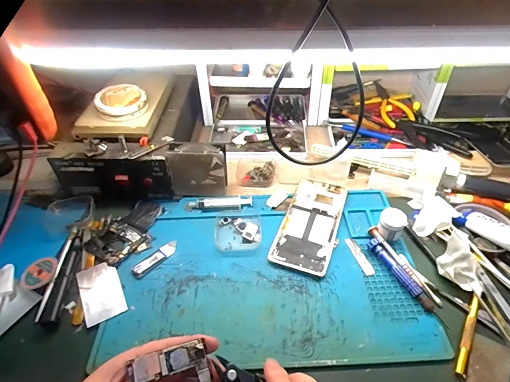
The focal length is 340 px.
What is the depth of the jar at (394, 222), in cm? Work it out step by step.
Opposite edges: (403, 212), (383, 238)
Physical span across the line of sight ≈ 4.4 cm
Span in pixels = √((403 − 383)² + (238 − 212)²) = 33 px
Distance from the camera = focal length × physical span / span in pixels = 340 × 4.4 / 33 = 45.3 cm
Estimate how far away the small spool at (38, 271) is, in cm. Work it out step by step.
Opposite edges: (20, 285), (58, 261)
Physical span across the line of sight ≈ 5.5 cm
Span in pixels = √((58 − 20)² + (285 − 261)²) = 45 px
Distance from the camera = focal length × physical span / span in pixels = 340 × 5.5 / 45 = 41.6 cm
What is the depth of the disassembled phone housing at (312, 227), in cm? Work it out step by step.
Opposite edges: (325, 182), (294, 269)
Physical span across the line of sight ≈ 13.0 cm
Span in pixels = √((325 − 294)² + (269 − 182)²) = 92 px
Distance from the camera = focal length × physical span / span in pixels = 340 × 13.0 / 92 = 48.0 cm
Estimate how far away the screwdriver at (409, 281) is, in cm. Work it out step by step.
Opposite edges: (369, 240), (449, 327)
Physical span across the line of sight ≈ 14.1 cm
Span in pixels = √((449 − 369)² + (327 − 240)²) = 118 px
Distance from the camera = focal length × physical span / span in pixels = 340 × 14.1 / 118 = 40.6 cm
